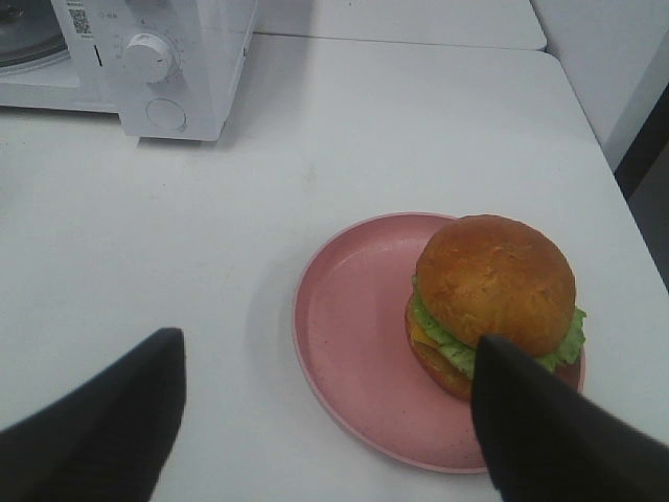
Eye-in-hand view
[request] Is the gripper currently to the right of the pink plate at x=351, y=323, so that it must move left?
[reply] No
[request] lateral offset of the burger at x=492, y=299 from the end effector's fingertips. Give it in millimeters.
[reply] For the burger at x=492, y=299: 98 mm right.
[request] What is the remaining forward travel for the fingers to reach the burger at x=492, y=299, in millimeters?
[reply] Close to 176 mm.
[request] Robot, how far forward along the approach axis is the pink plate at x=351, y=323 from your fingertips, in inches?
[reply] 9.6 in.
